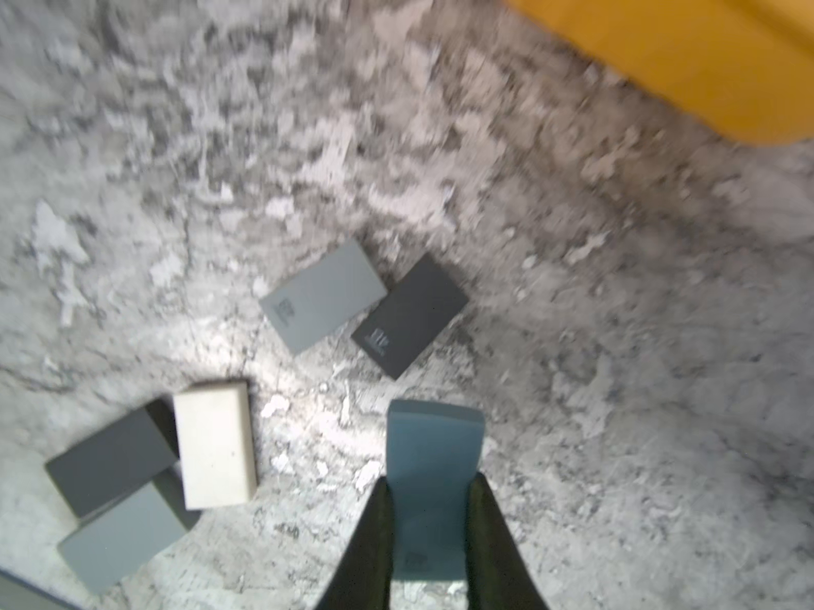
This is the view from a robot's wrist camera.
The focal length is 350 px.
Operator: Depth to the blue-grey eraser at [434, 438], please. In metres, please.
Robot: about 0.084 metres
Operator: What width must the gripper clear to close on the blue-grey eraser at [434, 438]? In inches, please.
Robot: about 0.8 inches
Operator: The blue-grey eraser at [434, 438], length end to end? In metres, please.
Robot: about 0.043 metres
